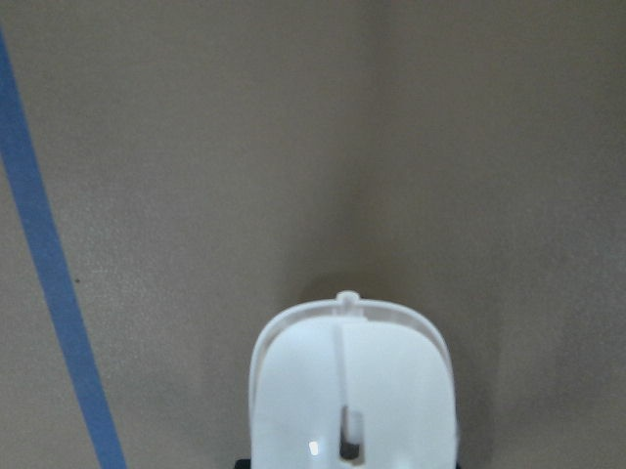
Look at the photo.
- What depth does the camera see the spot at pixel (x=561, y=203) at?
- About 12.6 centimetres.
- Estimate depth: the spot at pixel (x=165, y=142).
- That's 12.6 centimetres.
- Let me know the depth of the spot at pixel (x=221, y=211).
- Its depth is about 13.3 centimetres.
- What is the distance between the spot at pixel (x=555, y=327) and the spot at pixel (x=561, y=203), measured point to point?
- 4.1 centimetres
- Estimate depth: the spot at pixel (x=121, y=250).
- I'd estimate 13.9 centimetres.
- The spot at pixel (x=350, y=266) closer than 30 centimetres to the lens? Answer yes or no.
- yes
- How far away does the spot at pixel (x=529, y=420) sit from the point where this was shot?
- It's 15.5 centimetres away.
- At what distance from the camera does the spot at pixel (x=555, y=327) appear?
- Depth: 14.1 centimetres.
